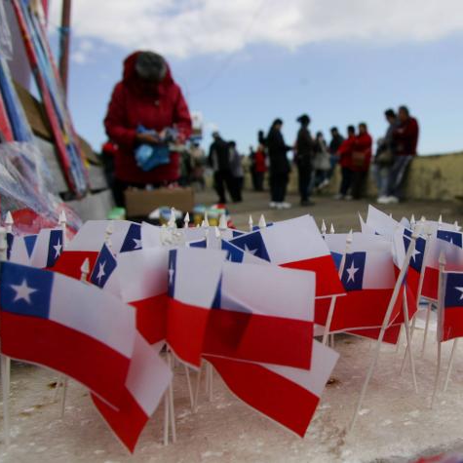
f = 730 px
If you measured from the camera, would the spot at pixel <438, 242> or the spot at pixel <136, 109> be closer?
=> I'd say the spot at pixel <438, 242>.
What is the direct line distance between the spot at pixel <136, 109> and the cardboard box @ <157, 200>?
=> 0.58 m
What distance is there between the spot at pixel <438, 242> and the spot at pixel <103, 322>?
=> About 0.92 m apart.
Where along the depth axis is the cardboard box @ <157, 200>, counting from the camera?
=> Roughly 4.50 m from the viewpoint.
